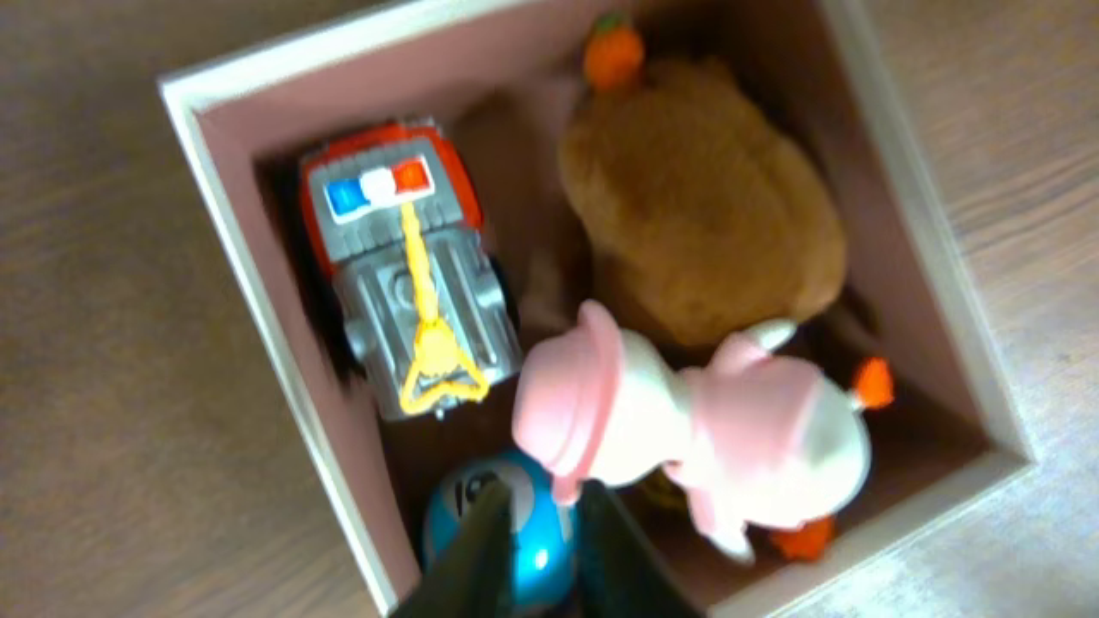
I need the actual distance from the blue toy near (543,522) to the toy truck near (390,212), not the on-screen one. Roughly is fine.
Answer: 108 millimeters
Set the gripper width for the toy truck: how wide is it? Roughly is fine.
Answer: 45 millimeters
